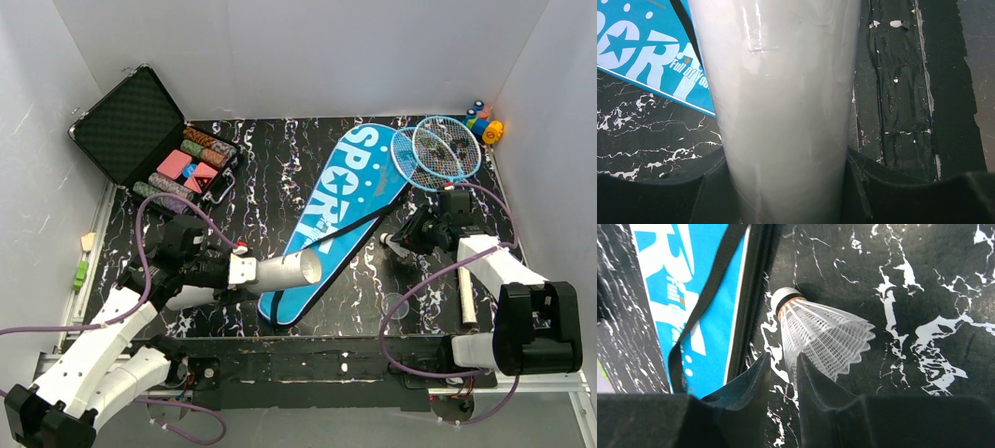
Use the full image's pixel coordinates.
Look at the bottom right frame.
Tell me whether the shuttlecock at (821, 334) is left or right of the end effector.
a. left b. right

b

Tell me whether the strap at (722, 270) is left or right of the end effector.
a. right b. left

b

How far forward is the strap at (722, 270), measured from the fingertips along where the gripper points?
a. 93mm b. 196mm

a

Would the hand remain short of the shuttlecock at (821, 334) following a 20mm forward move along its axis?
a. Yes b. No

b

